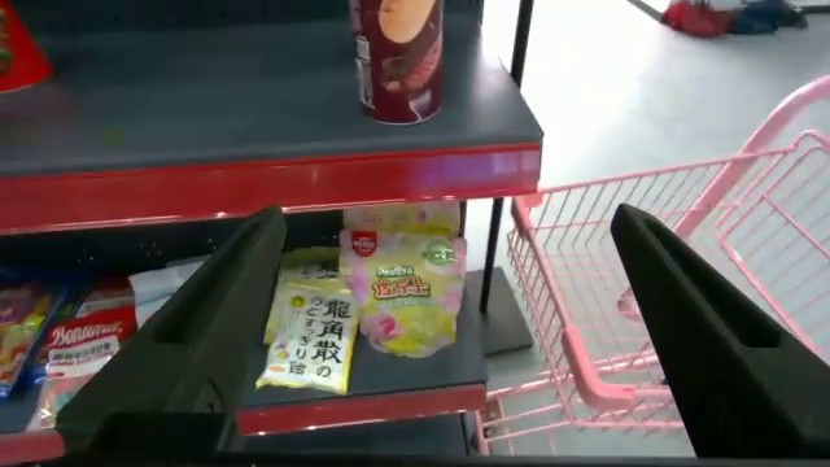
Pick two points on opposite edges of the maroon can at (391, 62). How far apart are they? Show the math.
True size ≈ 6.1 cm
Edges: (355, 62), (441, 62)
Apparent size = 441 - 355 = 86 px
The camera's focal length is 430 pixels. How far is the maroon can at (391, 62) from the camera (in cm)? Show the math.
Depth = focal length · true size / apparent size = 430 · 6.1 / 86 = 30.5 cm
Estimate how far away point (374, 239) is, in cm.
56.9
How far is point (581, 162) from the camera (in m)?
1.90
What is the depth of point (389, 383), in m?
0.62
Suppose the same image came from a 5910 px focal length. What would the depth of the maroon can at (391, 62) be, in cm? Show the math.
Depth = focal length · true size / apparent size = 5910 · 6.1 / 86 = 419.2 cm
